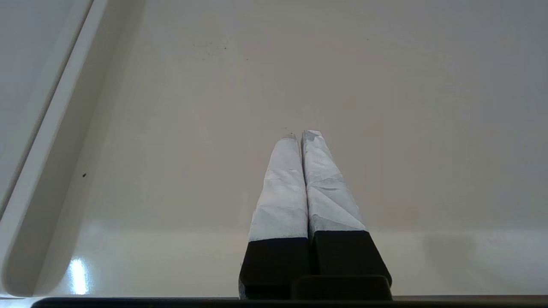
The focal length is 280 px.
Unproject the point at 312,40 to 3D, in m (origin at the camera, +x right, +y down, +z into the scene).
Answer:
(0.038, -0.116, 0.275)

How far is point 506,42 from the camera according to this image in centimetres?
27.1

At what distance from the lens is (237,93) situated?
0.814ft

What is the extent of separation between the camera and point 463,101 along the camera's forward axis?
0.787 ft

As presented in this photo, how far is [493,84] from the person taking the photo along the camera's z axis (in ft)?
0.813

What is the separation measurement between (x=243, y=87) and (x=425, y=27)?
0.645 feet

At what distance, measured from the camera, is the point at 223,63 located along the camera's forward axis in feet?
0.867

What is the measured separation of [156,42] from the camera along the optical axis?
28.0 cm

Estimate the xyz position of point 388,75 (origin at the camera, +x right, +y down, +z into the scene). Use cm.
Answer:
(10.4, -7.6, 25.4)

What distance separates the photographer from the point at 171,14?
297 mm

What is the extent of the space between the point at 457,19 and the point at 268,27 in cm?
19.7

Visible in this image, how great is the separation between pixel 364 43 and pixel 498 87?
0.125 metres

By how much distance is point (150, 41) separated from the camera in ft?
0.918

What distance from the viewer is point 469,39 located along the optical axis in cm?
27.3

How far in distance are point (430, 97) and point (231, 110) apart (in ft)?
0.569

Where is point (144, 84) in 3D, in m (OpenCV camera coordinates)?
(-0.120, -0.068, 0.256)

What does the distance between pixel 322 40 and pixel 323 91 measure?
0.207 feet

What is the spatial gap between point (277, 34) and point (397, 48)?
0.387 ft
